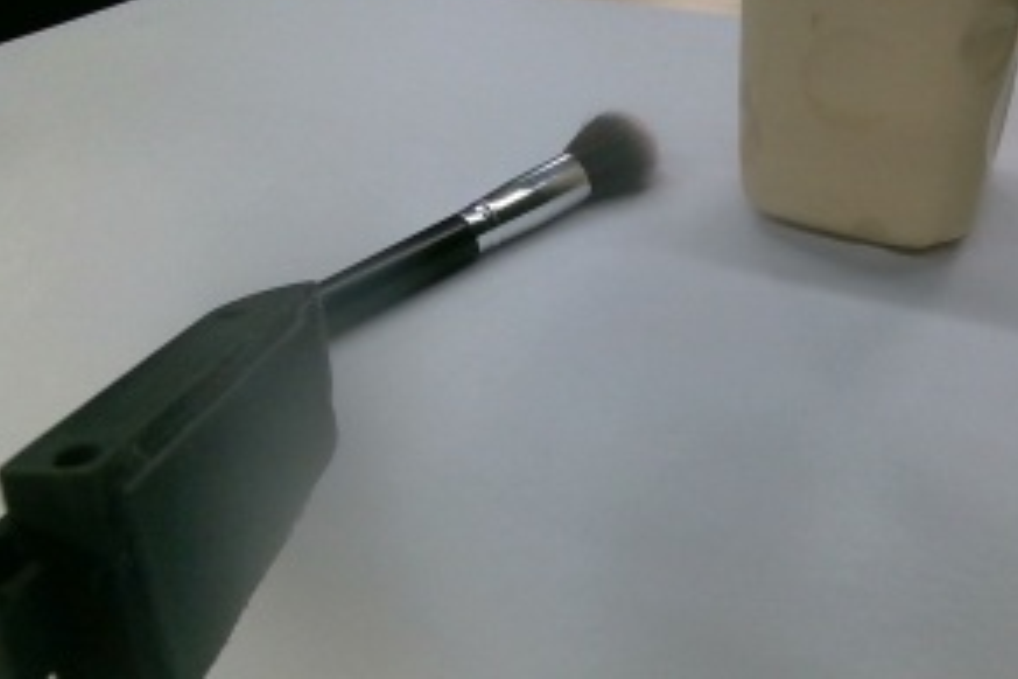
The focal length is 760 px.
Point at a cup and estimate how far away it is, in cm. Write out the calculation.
Position in the image: (886, 33)
Edges: (742, 6), (1015, 66)
Size in the image = sqrt((1015 - 742)^2 + (66 - 6)^2) = 280 px
Physical size: about 8.1 cm
Depth = focal length * physical size / size in the image = 760 * 8.1 / 280 = 22.0 cm
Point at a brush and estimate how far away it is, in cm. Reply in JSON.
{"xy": [488, 215], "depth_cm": 27.2}
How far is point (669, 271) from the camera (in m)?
0.26
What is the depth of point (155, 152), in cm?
36.7
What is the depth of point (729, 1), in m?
0.55
